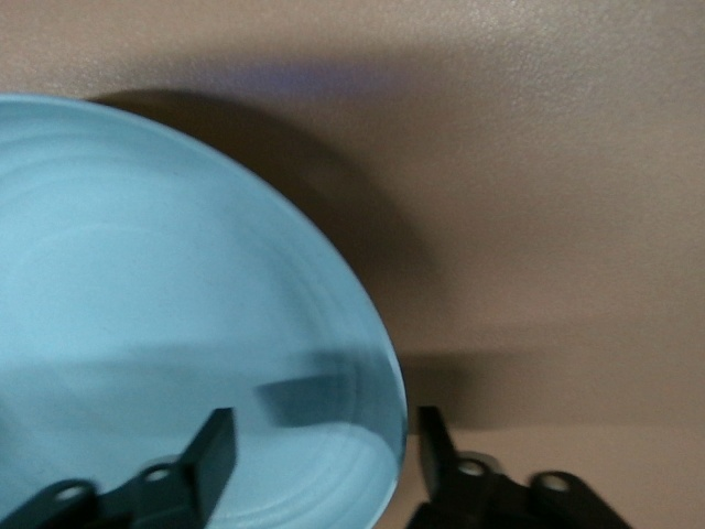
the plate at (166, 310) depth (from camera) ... 0.152 metres.
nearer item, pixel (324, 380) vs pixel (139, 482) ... Pixel (139, 482).
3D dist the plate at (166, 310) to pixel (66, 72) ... 0.080 metres.
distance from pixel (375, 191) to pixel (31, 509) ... 0.117 metres.
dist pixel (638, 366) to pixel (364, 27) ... 0.138 metres.
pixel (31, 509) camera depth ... 0.097 metres.
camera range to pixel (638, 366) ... 0.143 metres.
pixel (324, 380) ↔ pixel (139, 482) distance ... 0.065 metres.
